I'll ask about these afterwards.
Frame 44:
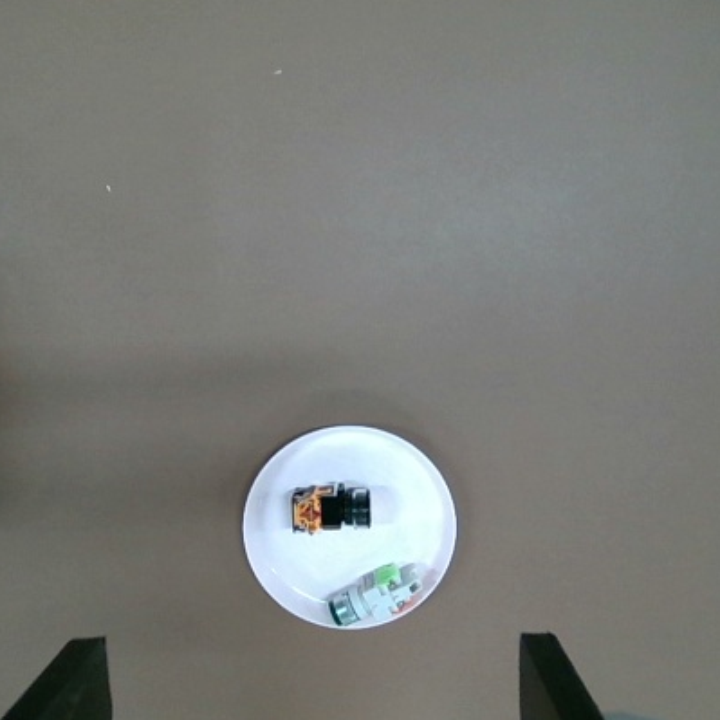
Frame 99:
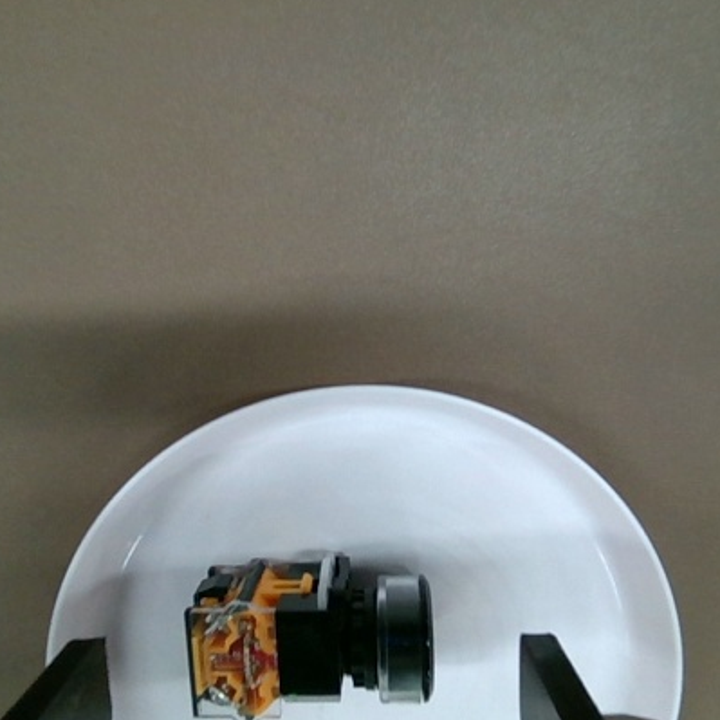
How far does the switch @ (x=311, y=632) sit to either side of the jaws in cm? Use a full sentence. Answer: The TCP must translate sideways to align with the switch @ (x=311, y=632), by 0.2cm to the left.
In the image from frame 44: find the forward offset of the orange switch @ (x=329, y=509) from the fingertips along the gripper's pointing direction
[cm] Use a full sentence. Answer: Projected onto the approach axis, the distance from the fingertips to the orange switch @ (x=329, y=509) comes to 41.8cm.
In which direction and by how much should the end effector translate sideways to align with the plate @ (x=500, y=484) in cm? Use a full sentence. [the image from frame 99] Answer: The left/right gap between the gripper fingers and the plate @ (x=500, y=484) measures 5.2cm to the right.
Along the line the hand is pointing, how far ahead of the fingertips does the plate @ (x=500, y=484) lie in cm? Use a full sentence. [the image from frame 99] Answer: Looking down the gripper's axis, the fingertips are behind the plate @ (x=500, y=484) by 4.4cm.
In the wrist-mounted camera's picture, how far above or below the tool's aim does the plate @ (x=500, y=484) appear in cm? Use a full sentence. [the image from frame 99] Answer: The end-effector-frame vertical offset from the gripper line to the plate @ (x=500, y=484) comes out to 2.8cm up.
